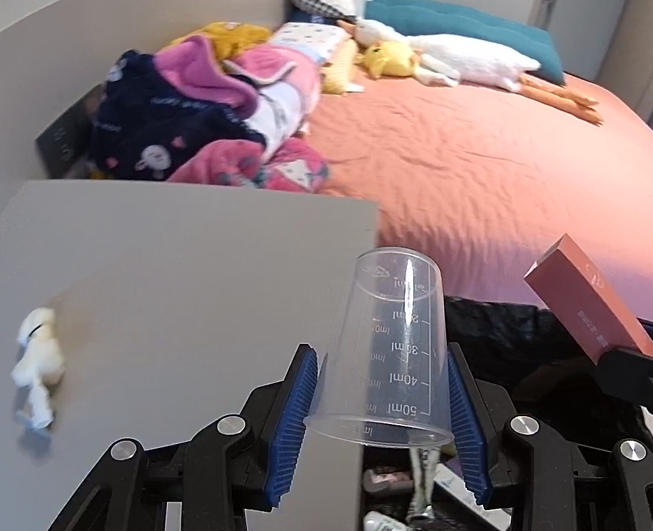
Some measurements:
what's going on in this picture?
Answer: a gripper is holding a clear measuring cup upside down beside a grey tabletop, with a pinkish-orange bed covered in clothes, pillows and plush toys behind it.
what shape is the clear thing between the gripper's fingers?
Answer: it's a tapered cylinder, like a small cup that gets wider toward its rim.
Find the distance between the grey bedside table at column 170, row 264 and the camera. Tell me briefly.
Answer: Estimated at 0.300 m.
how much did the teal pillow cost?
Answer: i can't tell the price of the pillow from a photo.
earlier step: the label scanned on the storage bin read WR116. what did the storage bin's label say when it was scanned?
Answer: it said WR116.
